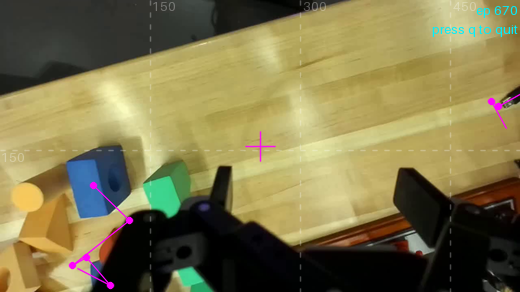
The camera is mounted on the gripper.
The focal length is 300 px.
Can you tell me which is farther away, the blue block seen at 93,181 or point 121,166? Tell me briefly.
Point 121,166, by depth.
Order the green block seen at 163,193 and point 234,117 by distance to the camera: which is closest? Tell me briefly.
Looks like the green block seen at 163,193.
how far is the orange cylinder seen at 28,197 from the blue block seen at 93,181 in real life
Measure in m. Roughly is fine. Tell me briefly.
My estimate is 0.08 meters.
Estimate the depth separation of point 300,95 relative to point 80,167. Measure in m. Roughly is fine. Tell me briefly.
Approximately 0.07 meters.
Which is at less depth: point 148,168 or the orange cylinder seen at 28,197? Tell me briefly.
It's the orange cylinder seen at 28,197.
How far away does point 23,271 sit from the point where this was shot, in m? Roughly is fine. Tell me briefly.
Roughly 0.42 meters from the viewpoint.
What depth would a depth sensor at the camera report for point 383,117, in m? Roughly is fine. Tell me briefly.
Estimated at 0.43 meters.
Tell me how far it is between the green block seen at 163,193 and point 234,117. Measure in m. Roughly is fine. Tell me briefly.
About 0.14 meters, straight-line.
